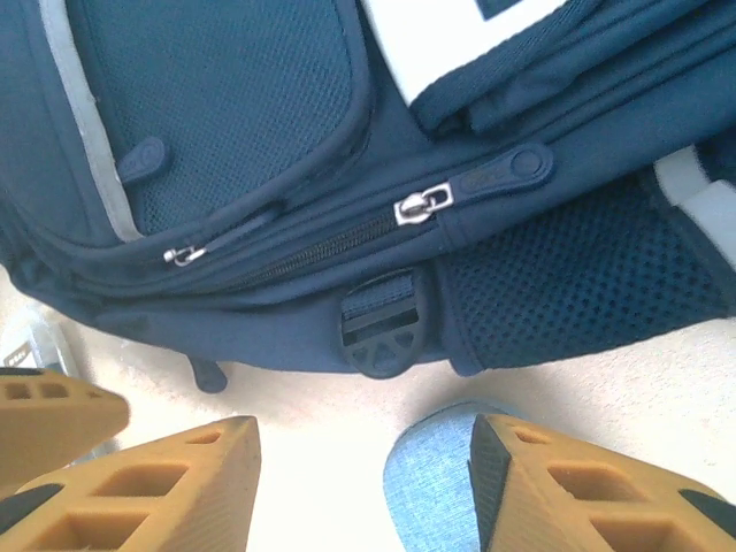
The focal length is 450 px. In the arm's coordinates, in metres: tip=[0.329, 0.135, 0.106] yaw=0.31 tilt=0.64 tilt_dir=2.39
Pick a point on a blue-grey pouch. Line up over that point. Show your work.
Blue-grey pouch: at (428, 489)
Spot straight below the gripper: (450, 376)
Gap right in the picture ≈ -0.003 m
Gap up in the picture ≈ -0.034 m
Picture right, in the arm's axes = (cos(yaw), sin(yaw)) = (cos(0.31), sin(0.31)) = (0.952, 0.305)
Picture up, in the arm's axes = (-sin(yaw), cos(yaw)) = (-0.305, 0.952)
Move = gap right * picture right + gap up * picture up = -0.003 * (0.952, 0.305) + (-0.034) * (-0.305, 0.952) = (0.008, -0.033) m
Goal = tip + move = (0.329, 0.135) + (0.008, -0.033) = (0.337, 0.102) m
Length of the move = sqrt(0.008^2 + (-0.033)^2) = 0.034 m
Lined up already (within 0.02 m)? 0.034 >= 0.02, so no
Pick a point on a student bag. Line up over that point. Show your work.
Student bag: at (231, 138)
Spot straight below the gripper: (450, 376)
Gap right in the picture ≈ -0.058 m
Gap up in the picture ≈ 0.082 m
Picture right, in the arm's axes = (cos(yaw), sin(yaw)) = (cos(0.31), sin(0.31)) = (0.952, 0.305)
Picture up, in the arm's axes = (-sin(yaw), cos(yaw)) = (-0.305, 0.952)
Move = gap right * picture right + gap up * picture up = -0.058 * (0.952, 0.305) + 0.082 * (-0.305, 0.952) = (-0.080, 0.060) m
Goal = tip + move = (0.329, 0.135) + (-0.080, 0.060) = (0.249, 0.195) m
Length of the move = sqrt((-0.080)^2 + 0.060^2) = 0.100 m
Lined up already (within 0.02 m)? 0.100 >= 0.02, so no
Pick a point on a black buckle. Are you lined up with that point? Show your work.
Black buckle: at (380, 336)
Spot straight below the gripper: (450, 376)
Gap right in the picture ≈ -0.011 m
Gap up in the picture ≈ 0.019 m
Picture right, in the arm's axes = (cos(yaw), sin(yaw)) = (cos(0.31), sin(0.31)) = (0.952, 0.305)
Picture up, in the arm's axes = (-sin(yaw), cos(yaw)) = (-0.305, 0.952)
Move = gap right * picture right + gap up * picture up = -0.011 * (0.952, 0.305) + 0.019 * (-0.305, 0.952) = (-0.016, 0.015) m
Goal = tip + move = (0.329, 0.135) + (-0.016, 0.015) = (0.313, 0.150) m
Length of the move = sqrt((-0.016)^2 + 0.015^2) = 0.022 m
Lined up (within 0.02 m)? 0.022 >= 0.02, so no
